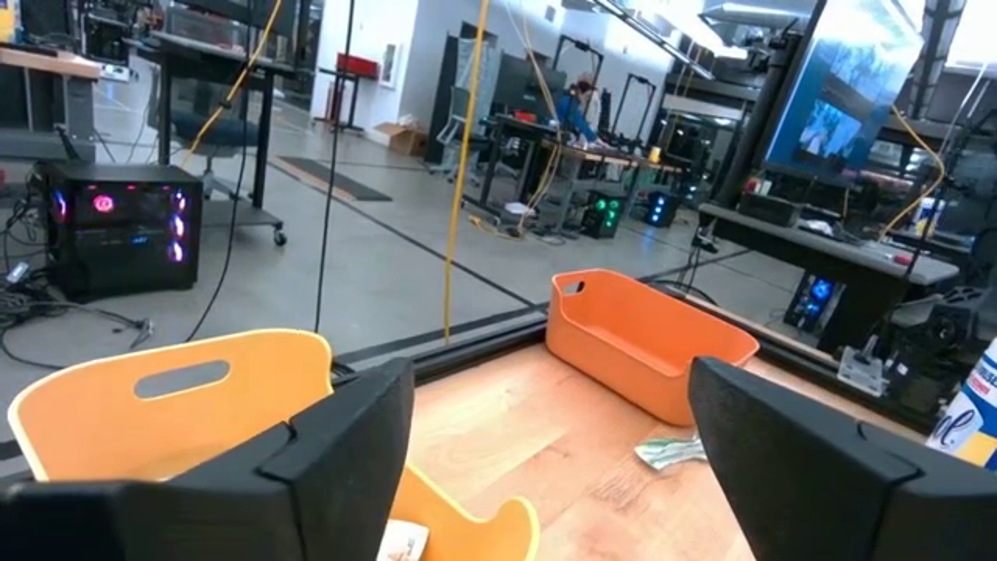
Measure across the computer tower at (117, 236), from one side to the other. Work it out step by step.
Physical size ~ 46.1 cm
Opposite edges: (117, 165), (117, 293)
Size in pixels = 293 - 165 = 128 px
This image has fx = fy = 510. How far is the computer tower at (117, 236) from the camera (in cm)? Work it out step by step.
Distance = focal length * physical size / size in pixels = 510 * 46.1 / 128 = 183.7 cm
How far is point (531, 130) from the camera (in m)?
3.735
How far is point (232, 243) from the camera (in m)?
2.558
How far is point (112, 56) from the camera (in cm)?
211.2
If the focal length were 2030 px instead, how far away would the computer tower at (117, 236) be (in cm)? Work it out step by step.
Distance = focal length * physical size / size in pixels = 2030 * 46.1 / 128 = 731.1 cm
